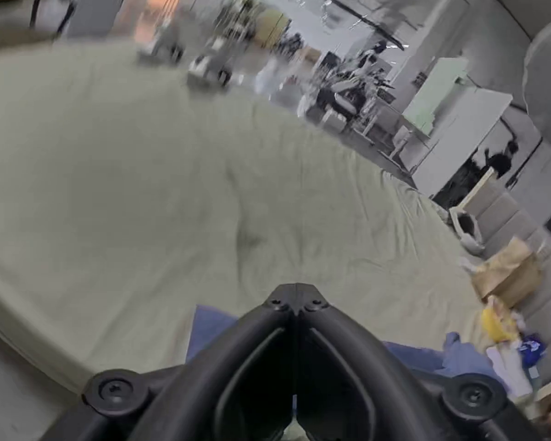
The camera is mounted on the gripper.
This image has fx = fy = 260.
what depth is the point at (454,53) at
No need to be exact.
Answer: 4.32 metres.
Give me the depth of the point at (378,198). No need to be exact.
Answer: 0.86 metres.
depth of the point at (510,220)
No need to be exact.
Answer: 0.95 metres.
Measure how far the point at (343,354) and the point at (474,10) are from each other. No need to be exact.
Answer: 7.59 metres.
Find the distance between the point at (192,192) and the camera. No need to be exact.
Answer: 0.41 metres.
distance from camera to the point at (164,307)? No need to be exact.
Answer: 0.27 metres.
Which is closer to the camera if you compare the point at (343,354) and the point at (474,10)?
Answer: The point at (343,354).
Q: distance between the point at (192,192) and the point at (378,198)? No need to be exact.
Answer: 0.67 metres.
